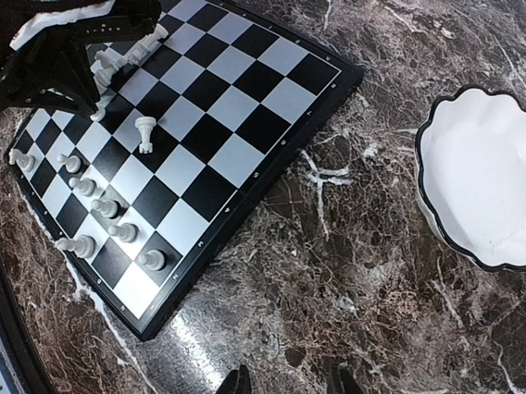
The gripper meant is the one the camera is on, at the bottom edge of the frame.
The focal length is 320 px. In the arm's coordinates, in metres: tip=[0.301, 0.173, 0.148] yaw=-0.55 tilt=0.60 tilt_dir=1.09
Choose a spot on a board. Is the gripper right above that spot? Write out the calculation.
Board: at (231, 102)
Where the gripper would land: (299, 320)
Error right in the image ≈ -0.051 m
Error up in the image ≈ 0.169 m
Image right, in the arm's axes = (cos(yaw), sin(yaw)) = (cos(-0.55), sin(-0.55)) = (0.853, -0.523)
Image up, in the arm's axes = (-sin(yaw), cos(yaw)) = (0.523, 0.853)
Move = error right × image right + error up × image up = -0.051 × (0.853, -0.523) + 0.169 × (0.523, 0.853) = (0.045, 0.171) m
Target = tip + move = (0.301, 0.173) + (0.045, 0.171) = (0.346, 0.344) m
Distance to move = √(0.045² + 0.171²) = 0.177 m
Lined up (within 0.02 m)? 0.177 ≥ 0.02, so no
